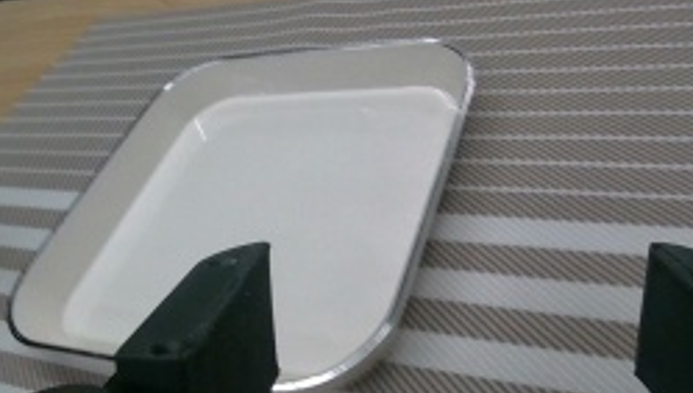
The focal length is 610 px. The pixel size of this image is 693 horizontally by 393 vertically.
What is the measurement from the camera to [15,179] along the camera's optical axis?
324mm

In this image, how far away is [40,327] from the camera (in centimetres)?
22.0

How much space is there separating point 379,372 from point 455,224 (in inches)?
2.23

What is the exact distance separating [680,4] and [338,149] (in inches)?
5.85

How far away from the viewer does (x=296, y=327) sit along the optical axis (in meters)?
0.195

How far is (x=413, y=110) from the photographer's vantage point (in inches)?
9.71

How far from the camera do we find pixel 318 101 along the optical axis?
27.5 centimetres

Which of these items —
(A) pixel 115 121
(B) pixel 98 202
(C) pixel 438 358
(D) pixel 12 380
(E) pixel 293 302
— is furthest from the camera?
(A) pixel 115 121

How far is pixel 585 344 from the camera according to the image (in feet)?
0.508

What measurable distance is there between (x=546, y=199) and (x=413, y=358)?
0.069 m

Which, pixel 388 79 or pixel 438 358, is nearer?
pixel 438 358

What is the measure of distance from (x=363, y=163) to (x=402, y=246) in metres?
0.048

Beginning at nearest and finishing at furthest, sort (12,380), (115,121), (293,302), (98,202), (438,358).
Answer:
(438,358)
(293,302)
(12,380)
(98,202)
(115,121)

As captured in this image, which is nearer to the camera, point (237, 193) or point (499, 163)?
point (499, 163)

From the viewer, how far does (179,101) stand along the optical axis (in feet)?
0.955

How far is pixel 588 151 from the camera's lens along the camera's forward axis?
0.201m

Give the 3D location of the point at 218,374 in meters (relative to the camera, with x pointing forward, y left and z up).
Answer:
(0.076, 0.016, -0.022)

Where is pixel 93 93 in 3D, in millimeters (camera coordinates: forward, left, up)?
(361, 141, 57)

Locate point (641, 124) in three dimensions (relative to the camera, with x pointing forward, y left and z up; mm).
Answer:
(200, -101, 25)

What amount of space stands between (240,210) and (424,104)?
0.277 ft

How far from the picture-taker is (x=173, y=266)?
236mm

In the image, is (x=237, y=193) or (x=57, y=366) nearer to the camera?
(x=57, y=366)

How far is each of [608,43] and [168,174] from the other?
0.193 metres
